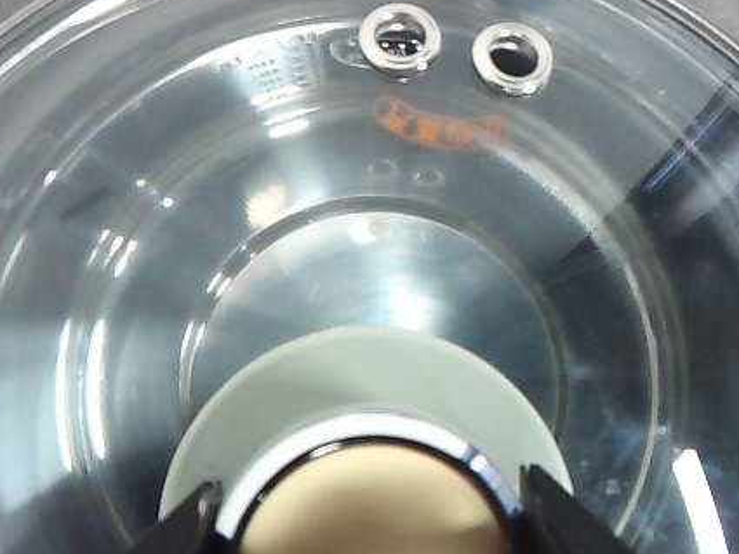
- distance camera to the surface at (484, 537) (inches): 3.4
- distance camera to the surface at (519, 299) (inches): 10.4
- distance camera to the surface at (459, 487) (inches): 3.5
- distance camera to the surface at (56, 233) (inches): 8.0
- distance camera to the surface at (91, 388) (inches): 9.3
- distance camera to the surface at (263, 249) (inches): 10.1
